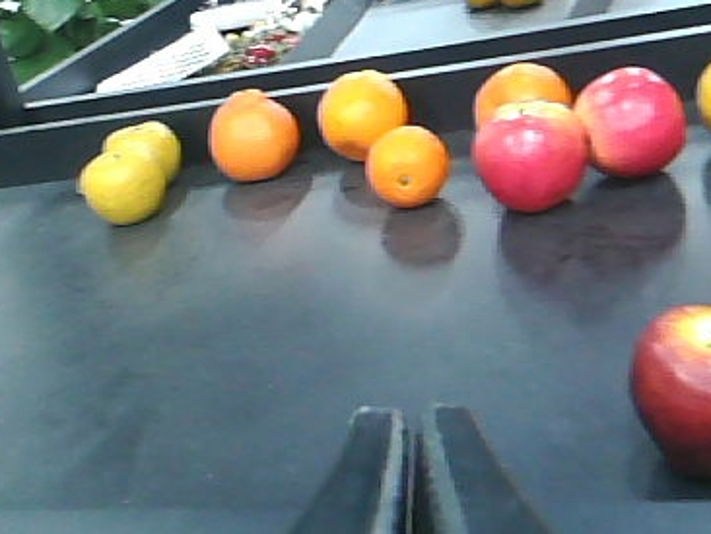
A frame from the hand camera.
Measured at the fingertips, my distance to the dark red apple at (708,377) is 0.358 m.
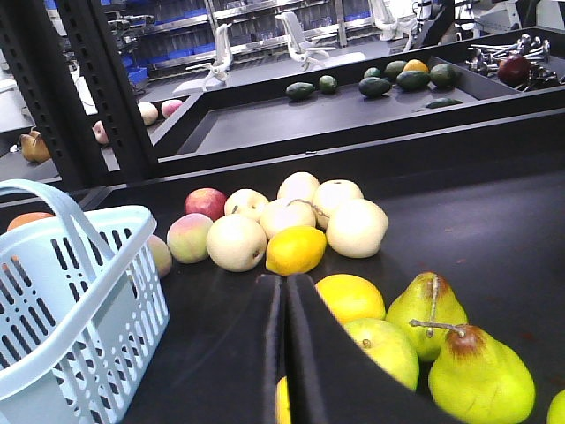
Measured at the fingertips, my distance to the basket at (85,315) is 0.293 m.
